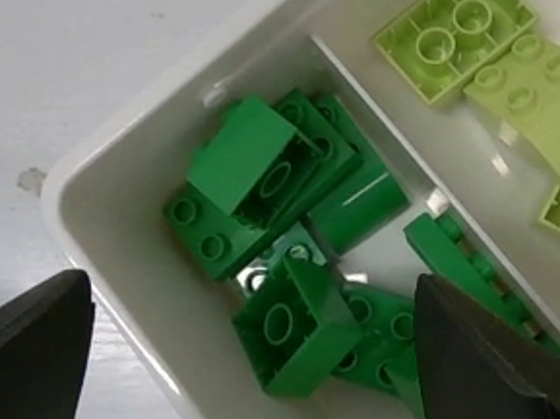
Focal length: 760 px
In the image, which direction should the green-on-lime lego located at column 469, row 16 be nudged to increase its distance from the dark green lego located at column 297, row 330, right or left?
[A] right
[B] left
[A] right
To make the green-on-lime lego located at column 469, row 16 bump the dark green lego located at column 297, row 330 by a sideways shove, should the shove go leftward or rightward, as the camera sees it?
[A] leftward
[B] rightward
[A] leftward
